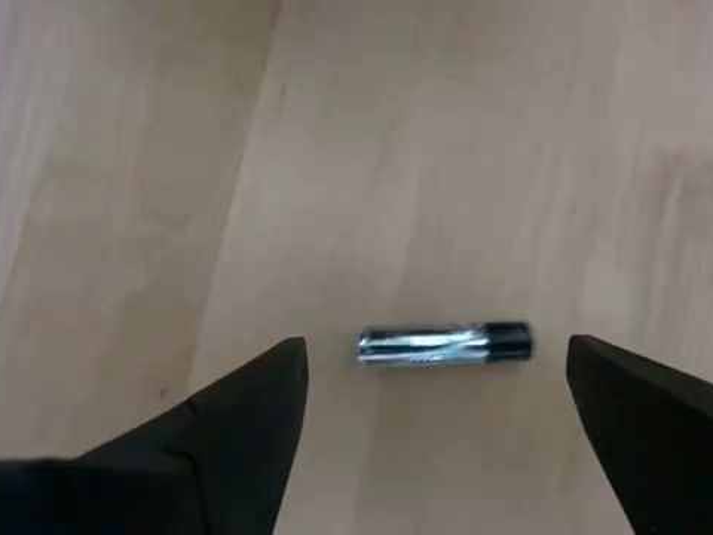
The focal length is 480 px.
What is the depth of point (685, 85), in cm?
13.5
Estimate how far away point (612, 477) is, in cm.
8.8
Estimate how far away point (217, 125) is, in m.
0.121
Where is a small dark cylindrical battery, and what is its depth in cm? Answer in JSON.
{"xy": [477, 342], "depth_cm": 12.0}
